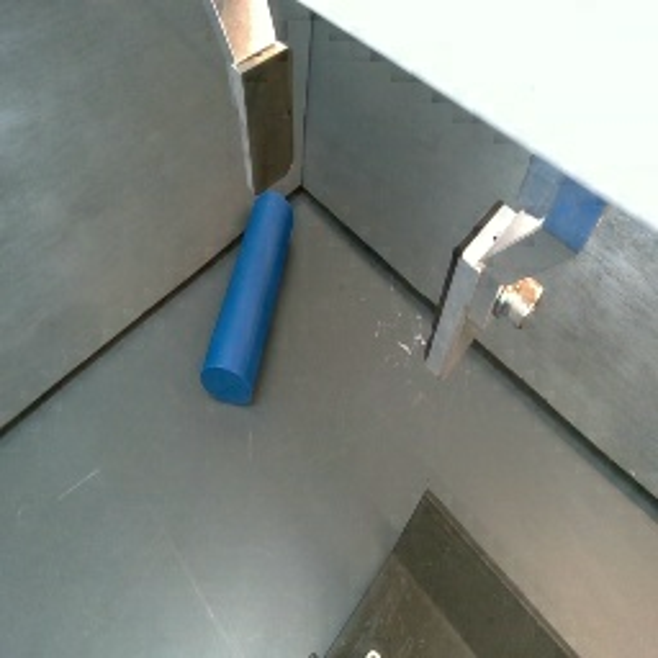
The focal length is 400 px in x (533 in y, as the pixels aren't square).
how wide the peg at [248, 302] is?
Something like 42 millimetres.
